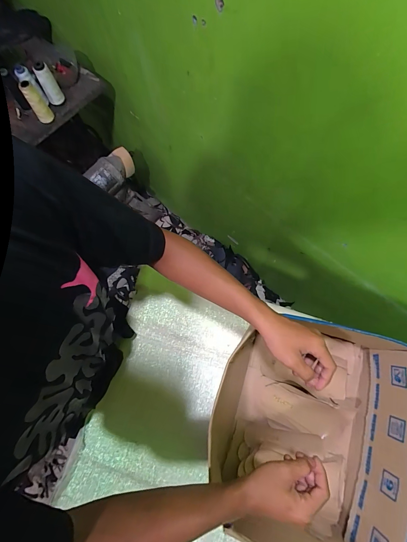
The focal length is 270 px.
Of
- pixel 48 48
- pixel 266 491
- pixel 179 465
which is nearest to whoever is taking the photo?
pixel 266 491

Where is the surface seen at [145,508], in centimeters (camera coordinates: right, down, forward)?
(-7.6, 30.8, 35.0)

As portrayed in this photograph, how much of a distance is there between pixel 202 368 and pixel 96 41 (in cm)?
101.4

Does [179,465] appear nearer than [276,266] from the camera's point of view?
Yes

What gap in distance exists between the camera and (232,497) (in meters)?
0.35

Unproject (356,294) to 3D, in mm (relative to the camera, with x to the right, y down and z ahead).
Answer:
(485, 73, 855)

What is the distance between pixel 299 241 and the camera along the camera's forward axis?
0.86 metres

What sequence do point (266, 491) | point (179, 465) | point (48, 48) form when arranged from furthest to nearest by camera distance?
point (48, 48) → point (179, 465) → point (266, 491)

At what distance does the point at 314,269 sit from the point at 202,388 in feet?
1.83

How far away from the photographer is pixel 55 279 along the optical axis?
0.28m

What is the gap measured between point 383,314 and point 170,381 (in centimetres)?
69.1

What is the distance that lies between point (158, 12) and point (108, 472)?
0.98 meters

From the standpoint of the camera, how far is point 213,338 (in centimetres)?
63.3

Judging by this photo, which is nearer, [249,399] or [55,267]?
[55,267]

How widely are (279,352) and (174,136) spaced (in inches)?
31.08

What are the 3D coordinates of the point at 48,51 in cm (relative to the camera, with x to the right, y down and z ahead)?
(-53.3, -75.7, 92.6)

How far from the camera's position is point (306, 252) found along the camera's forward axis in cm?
87.0

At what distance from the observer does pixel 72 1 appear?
0.77 metres

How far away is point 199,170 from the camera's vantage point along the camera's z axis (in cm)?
95.5

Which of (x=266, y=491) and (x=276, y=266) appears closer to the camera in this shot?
(x=266, y=491)

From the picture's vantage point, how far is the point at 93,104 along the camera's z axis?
1.19 m

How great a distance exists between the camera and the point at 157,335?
0.64 m

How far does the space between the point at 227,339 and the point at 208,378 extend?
9.9cm
